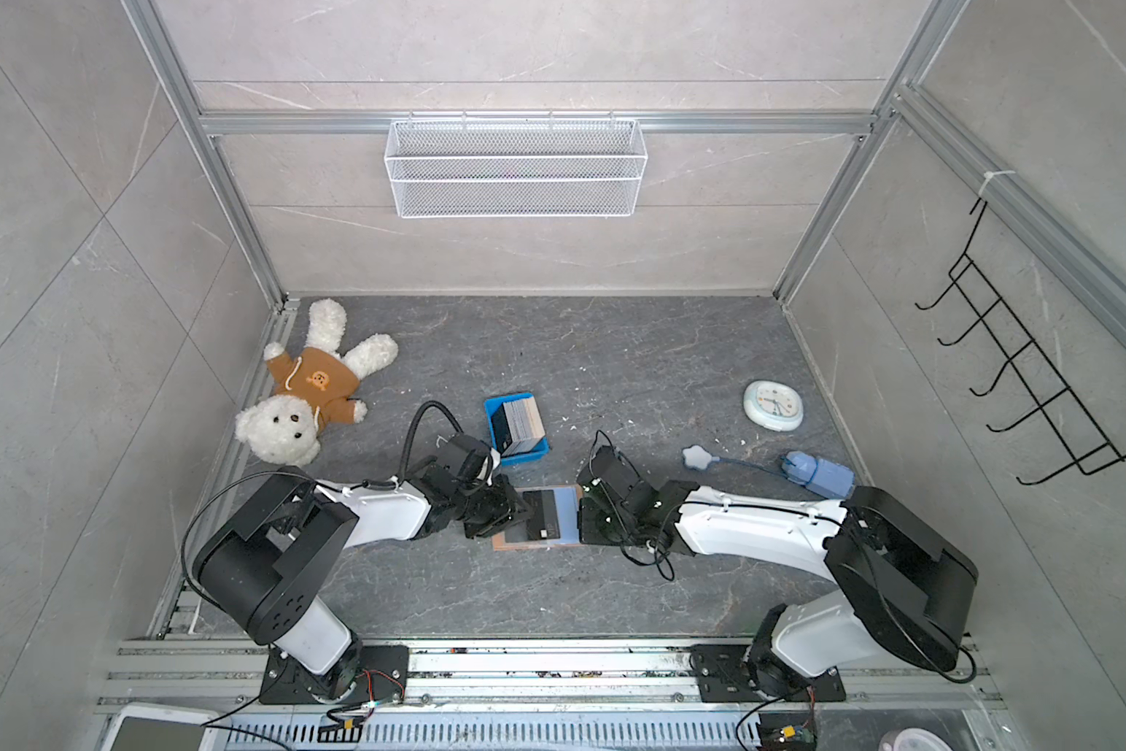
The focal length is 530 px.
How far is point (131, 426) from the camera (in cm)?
79.6
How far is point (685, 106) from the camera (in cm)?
93.5
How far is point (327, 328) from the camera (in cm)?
103.0
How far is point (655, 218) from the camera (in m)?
1.109
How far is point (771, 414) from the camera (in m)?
1.001
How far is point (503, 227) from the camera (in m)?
1.129
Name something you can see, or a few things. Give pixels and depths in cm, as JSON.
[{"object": "aluminium rail front", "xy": [491, 695], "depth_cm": 74.0}, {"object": "white teddy bear brown shirt", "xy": [314, 384], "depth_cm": 97.4}, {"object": "black wire hook rack", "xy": [1001, 328], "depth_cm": 73.6}]
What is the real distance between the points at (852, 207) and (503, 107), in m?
0.717
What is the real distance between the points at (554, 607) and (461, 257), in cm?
72.1
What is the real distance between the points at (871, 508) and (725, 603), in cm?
42.7
